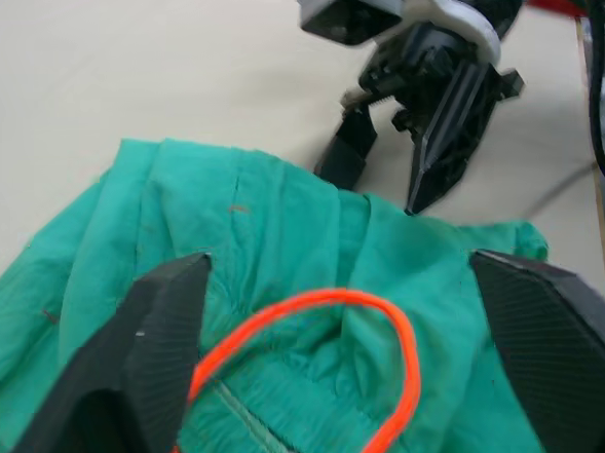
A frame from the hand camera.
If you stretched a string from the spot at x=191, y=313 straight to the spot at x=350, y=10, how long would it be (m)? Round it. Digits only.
0.16

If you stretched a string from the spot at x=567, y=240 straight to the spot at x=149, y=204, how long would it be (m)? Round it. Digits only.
0.24

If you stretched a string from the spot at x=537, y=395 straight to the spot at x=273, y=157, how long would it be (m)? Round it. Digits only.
0.17

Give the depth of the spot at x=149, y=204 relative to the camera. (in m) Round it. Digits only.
0.20

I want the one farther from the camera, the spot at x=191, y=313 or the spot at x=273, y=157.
spot at x=273, y=157

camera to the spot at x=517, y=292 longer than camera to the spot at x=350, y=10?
No.

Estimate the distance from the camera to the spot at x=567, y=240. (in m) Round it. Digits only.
0.24

